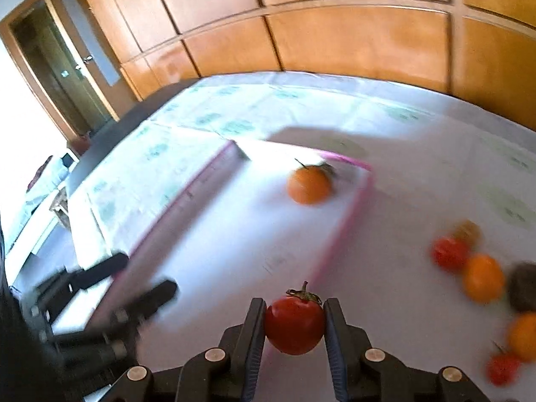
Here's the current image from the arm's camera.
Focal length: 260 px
Prompt: How distant is the orange at 484,277 from the red tomato at 295,320? (Unit: mm) Spell it out.
Response: One hundred forty-nine millimetres

Prompt: how wide the red tomato at 295,320 is? (Unit: mm) Spell it out.
Response: Twenty-eight millimetres

Prompt: What depth would a depth sensor at the camera report for the red tomato at 295,320? (Unit: mm) Spell it out.
Response: One hundred seven millimetres

